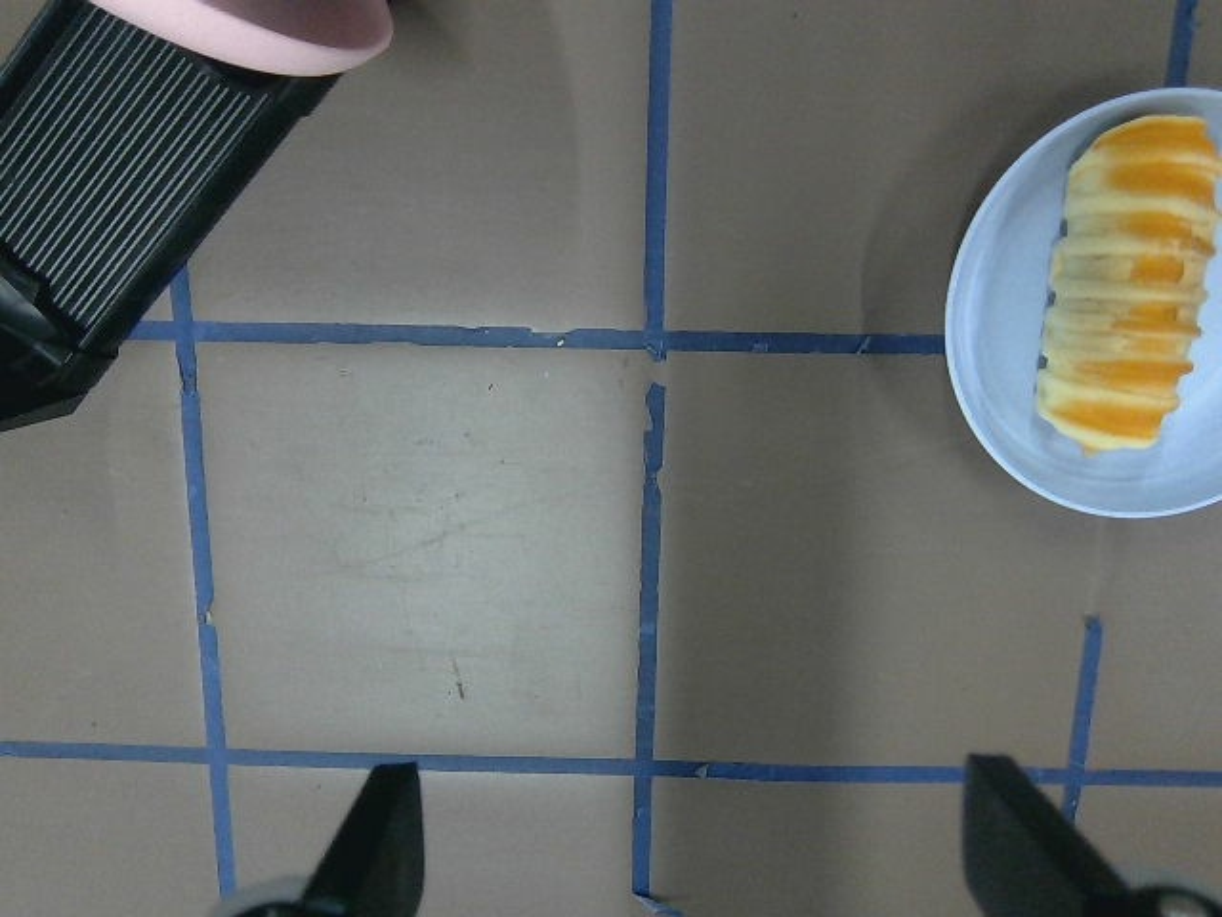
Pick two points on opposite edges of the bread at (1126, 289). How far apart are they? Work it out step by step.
Real size ≈ 14.8 cm
Edge pixels: (1100, 449), (1156, 116)
Size in pixels = √((1156 - 1100)² + (449 - 116)²) = 338 px
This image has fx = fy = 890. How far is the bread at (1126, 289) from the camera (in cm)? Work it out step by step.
Distance = focal length · real size / size in pixels = 890 · 14.8 / 338 = 39.0 cm
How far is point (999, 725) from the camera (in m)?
0.486
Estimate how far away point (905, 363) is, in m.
0.445
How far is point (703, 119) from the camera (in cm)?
42.2
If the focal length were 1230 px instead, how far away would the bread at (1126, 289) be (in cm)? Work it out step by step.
Distance = focal length · real size / size in pixels = 1230 · 14.8 / 338 = 53.9 cm
